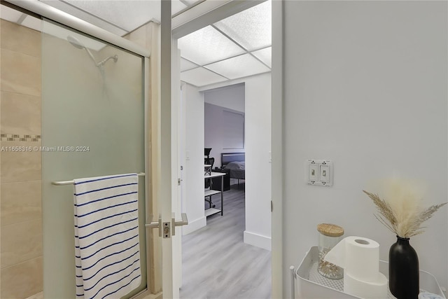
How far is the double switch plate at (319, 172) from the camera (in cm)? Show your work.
Opposite edges: (319, 160), (319, 185)
True size ≈ 11.6 cm
Apparent size = 185 − 160 = 25 px
Focal length ≈ 210 px
Depth = focal length × true size / apparent size = 210 × 11.6 / 25 = 97.4 cm
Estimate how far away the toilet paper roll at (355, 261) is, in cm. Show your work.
Opposite edges: (324, 258), (379, 258)
True size ≈ 17.3 cm
Apparent size = 379 − 324 = 55 px
Depth = focal length × true size / apparent size = 210 × 17.3 / 55 = 66.1 cm
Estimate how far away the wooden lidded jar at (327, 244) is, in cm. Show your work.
Opposite edges: (330, 223), (330, 278)
True size ≈ 22.1 cm
Apparent size = 278 − 223 = 55 px
Depth = focal length × true size / apparent size = 210 × 22.1 / 55 = 84.4 cm
